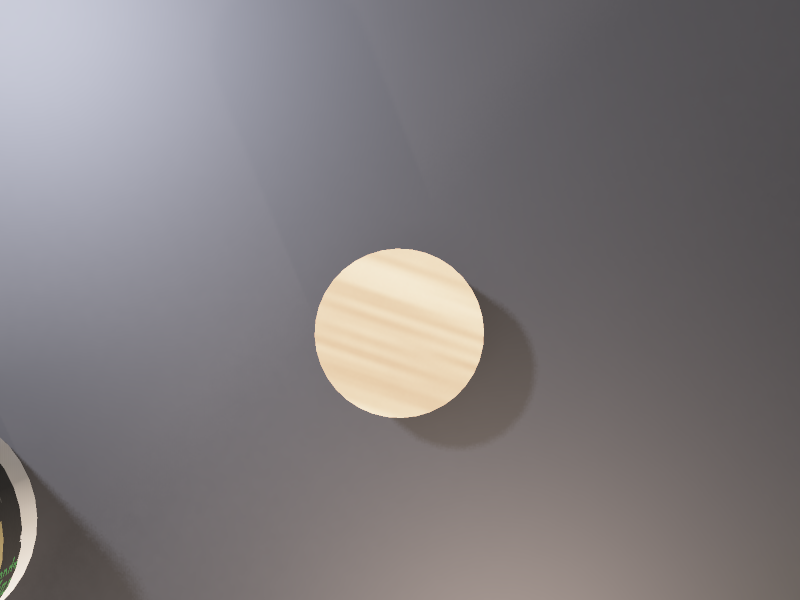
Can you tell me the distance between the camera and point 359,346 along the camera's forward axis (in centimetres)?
32.1

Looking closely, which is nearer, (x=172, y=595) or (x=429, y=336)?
(x=429, y=336)

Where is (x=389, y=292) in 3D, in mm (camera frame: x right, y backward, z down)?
(-2, -321, -2)

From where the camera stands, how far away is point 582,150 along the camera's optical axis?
0.361 m

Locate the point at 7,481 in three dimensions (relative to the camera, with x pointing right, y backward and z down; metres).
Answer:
(-0.098, -0.344, 0.045)

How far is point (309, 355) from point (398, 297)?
49mm

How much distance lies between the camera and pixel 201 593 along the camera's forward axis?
0.362 metres

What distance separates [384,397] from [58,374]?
3.75 inches

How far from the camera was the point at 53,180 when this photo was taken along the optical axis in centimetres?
36.1

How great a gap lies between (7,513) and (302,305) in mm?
90

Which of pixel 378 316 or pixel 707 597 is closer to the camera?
pixel 378 316

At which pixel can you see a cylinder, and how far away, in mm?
(399,333), 321 mm

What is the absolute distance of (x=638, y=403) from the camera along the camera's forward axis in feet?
1.186

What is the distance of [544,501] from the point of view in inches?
14.24

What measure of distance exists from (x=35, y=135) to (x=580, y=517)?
0.175m

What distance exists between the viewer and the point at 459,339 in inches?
12.65

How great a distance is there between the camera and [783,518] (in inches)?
14.24
